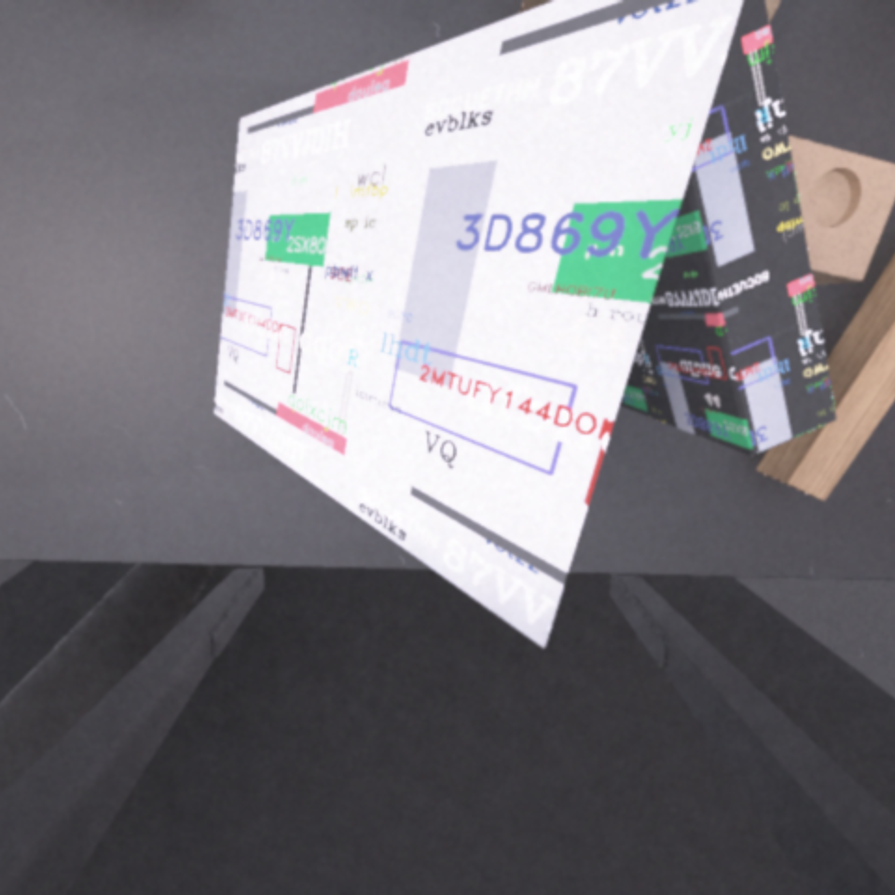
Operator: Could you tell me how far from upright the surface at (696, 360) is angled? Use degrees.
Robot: ~0 degrees
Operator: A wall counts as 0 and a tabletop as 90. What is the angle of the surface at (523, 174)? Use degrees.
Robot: ~38 degrees
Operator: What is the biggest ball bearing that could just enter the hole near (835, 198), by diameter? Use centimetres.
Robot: ~2.3 cm
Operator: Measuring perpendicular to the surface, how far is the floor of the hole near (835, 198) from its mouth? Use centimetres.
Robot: ~0.5 cm
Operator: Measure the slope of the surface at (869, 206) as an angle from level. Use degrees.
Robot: ~1 degree
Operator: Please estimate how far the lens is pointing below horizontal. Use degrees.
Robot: ~73 degrees
